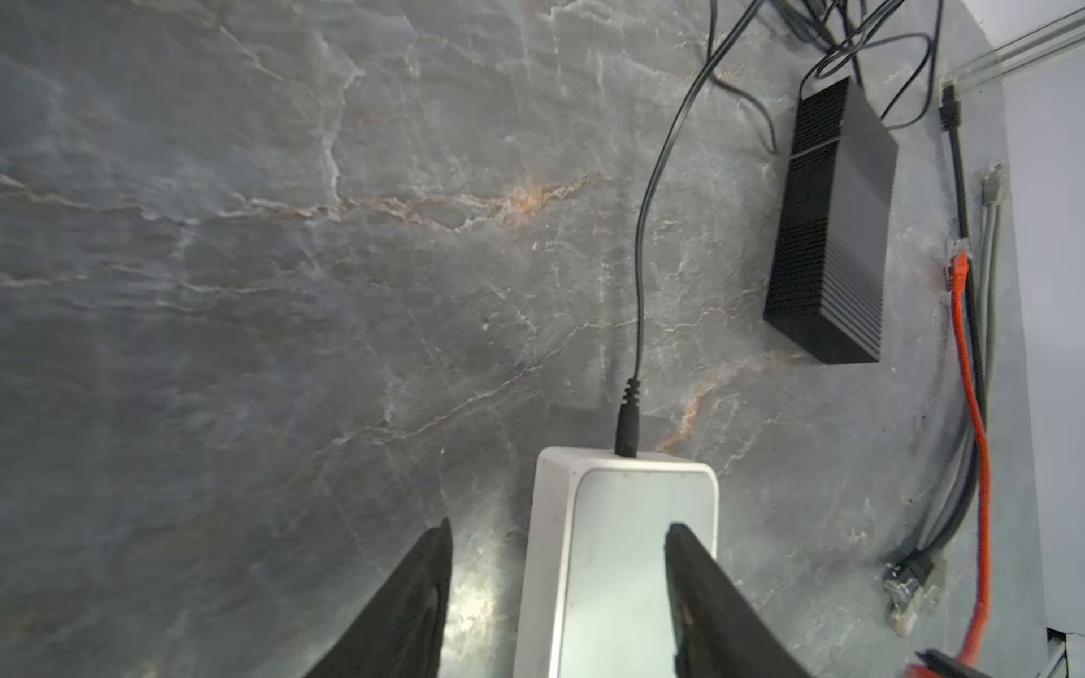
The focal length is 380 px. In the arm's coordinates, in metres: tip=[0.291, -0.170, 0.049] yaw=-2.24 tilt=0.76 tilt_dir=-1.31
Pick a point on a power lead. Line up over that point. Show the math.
Power lead: at (628, 427)
Spot straight below the gripper: (489, 511)
Error right in the picture: about 0.047 m
Error up in the picture: about 0.024 m
Picture right, in the arm's axes = (cos(yaw), sin(yaw)) = (cos(-2.24), sin(-2.24)) = (-0.620, -0.784)
Picture up, in the arm's axes = (-sin(yaw), cos(yaw)) = (0.784, -0.620)
Move = error right * picture right + error up * picture up = 0.047 * (-0.620, -0.784) + 0.024 * (0.784, -0.620) = (-0.010, -0.052) m
Goal = tip + move = (0.291, -0.170) + (-0.010, -0.052) = (0.281, -0.222) m
Length of the move = sqrt((-0.010)^2 + (-0.052)^2) = 0.053 m
Lined up before the move (within 0.02 m)? 0.053 >= 0.02, so no
